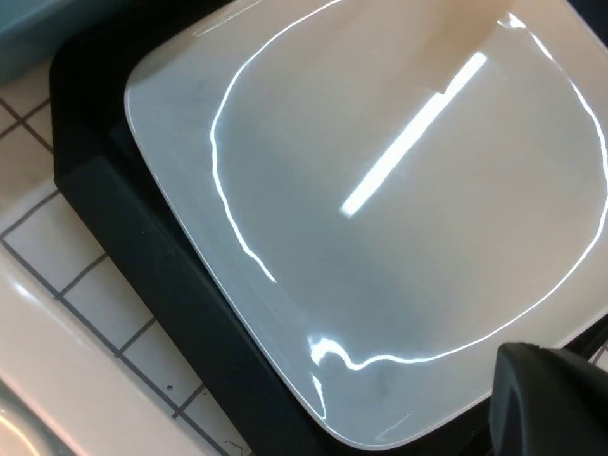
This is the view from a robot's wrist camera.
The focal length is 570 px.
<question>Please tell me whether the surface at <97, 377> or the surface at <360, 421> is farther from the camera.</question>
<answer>the surface at <360, 421></answer>
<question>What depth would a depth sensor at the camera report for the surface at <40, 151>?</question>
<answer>292 mm</answer>
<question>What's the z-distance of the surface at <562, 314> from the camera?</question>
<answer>317 mm</answer>
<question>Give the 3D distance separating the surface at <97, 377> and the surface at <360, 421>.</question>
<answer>164 mm</answer>
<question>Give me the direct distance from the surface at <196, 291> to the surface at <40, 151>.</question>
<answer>108 mm</answer>
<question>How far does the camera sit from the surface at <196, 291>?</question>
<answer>267 mm</answer>
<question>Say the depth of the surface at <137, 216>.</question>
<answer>269 mm</answer>
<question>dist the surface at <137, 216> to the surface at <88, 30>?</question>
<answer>105 mm</answer>
